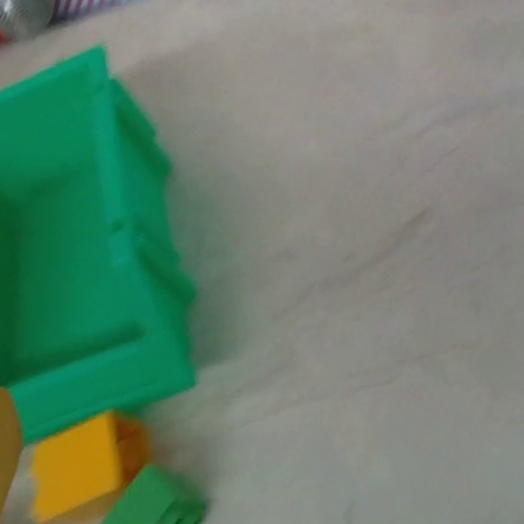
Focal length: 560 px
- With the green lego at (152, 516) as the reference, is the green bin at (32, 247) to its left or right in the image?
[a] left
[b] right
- [a] left
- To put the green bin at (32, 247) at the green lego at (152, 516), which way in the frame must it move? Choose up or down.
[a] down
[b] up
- [a] down
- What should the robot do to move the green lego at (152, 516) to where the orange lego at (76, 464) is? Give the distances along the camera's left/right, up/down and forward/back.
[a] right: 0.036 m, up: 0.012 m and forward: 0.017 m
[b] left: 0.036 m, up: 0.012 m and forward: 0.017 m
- [b] left: 0.036 m, up: 0.012 m and forward: 0.017 m
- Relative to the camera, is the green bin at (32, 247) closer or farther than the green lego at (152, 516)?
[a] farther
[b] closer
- [a] farther
